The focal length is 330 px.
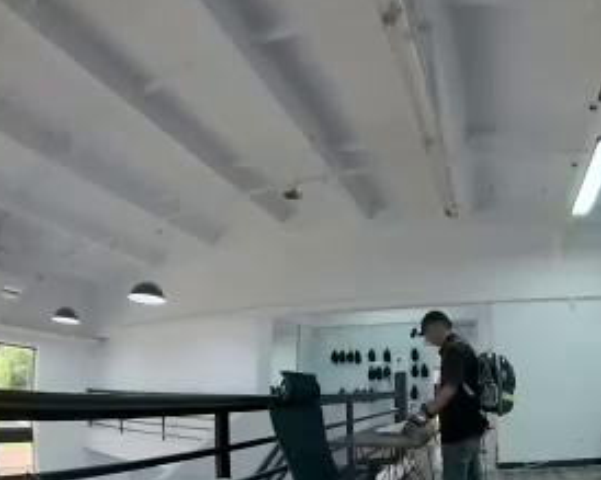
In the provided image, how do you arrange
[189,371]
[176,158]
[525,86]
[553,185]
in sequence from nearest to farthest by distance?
[525,86] < [553,185] < [176,158] < [189,371]

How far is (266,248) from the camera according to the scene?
614.2 centimetres

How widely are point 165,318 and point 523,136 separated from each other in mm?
6704

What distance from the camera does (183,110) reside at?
4197 mm

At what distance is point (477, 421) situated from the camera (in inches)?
65.00

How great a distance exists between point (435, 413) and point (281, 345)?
455.4cm

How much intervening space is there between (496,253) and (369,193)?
2.000 m

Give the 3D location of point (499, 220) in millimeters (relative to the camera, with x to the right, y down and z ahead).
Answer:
(2698, -418, 4220)

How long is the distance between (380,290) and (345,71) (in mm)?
2884

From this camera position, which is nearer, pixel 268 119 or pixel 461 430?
pixel 461 430

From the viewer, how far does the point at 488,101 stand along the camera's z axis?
2.861 metres

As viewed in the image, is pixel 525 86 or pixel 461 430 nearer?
pixel 461 430

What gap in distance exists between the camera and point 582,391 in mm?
2711

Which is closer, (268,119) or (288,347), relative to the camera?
(268,119)

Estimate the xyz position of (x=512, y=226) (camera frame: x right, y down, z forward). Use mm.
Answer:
(2843, -335, 4079)

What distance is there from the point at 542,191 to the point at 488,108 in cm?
161.5

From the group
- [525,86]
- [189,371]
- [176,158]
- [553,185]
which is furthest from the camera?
[189,371]

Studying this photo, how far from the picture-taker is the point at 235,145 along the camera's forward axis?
4.614 metres

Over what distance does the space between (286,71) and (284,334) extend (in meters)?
4.256

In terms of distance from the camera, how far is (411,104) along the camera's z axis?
3.052 meters

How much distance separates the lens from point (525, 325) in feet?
11.425

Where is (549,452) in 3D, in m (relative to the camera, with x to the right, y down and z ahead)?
(2.824, 2.524, 2.629)

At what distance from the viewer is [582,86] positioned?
223.7cm
